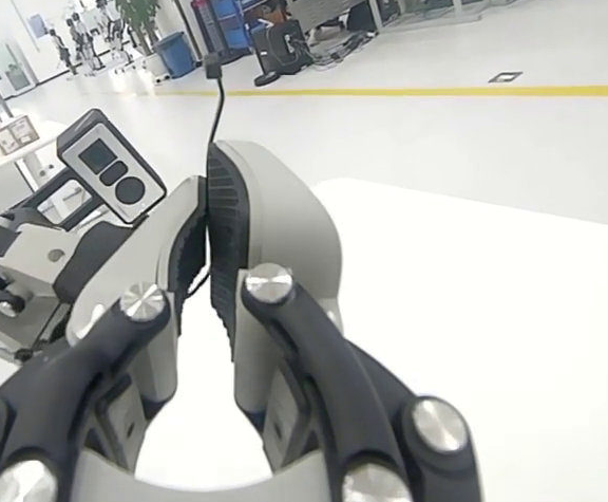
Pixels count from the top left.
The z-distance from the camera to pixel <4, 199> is 304 cm.
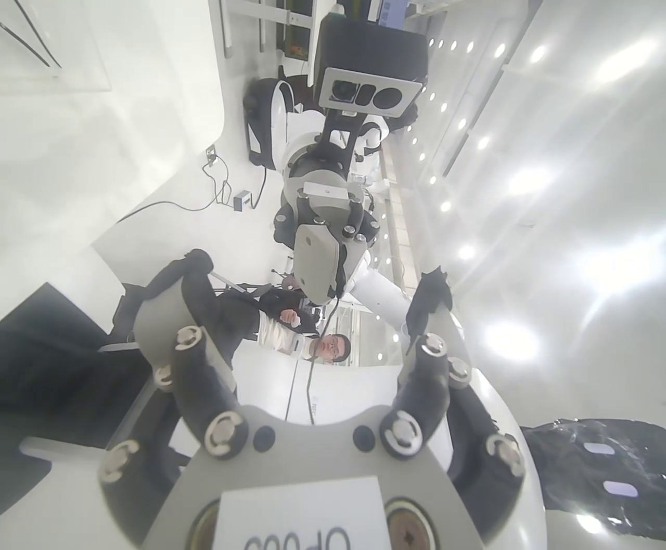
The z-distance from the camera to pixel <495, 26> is 447 cm.
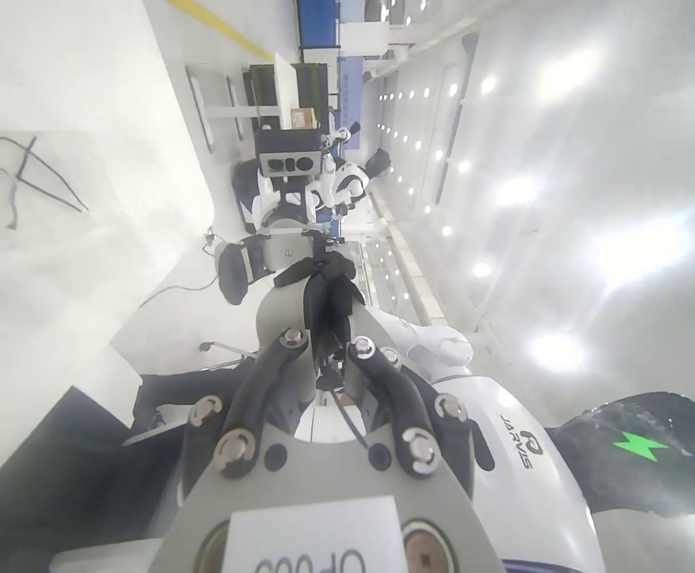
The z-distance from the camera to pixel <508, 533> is 31 cm.
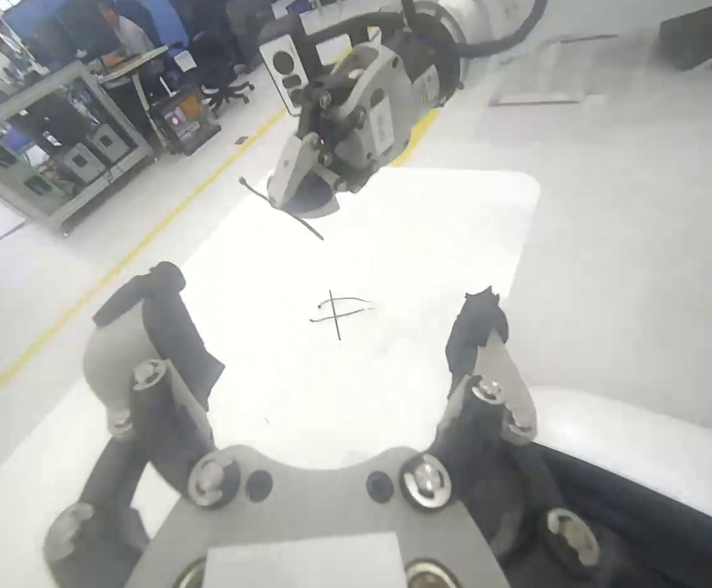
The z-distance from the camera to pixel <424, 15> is 19 cm.
